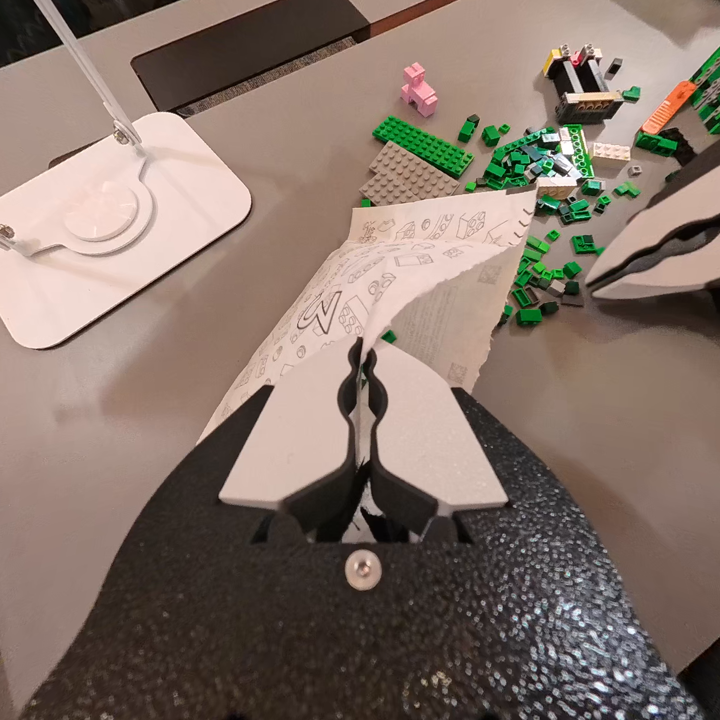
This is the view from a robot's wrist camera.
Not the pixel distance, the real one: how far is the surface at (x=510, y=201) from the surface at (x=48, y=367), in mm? 347 mm.
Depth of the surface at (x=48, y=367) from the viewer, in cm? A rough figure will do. 24 cm.
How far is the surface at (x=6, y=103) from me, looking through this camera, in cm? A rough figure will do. 32 cm.
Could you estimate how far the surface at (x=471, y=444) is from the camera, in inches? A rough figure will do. 3 in.
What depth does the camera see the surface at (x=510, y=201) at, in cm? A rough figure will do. 16 cm.
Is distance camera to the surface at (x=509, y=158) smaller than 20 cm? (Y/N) N.
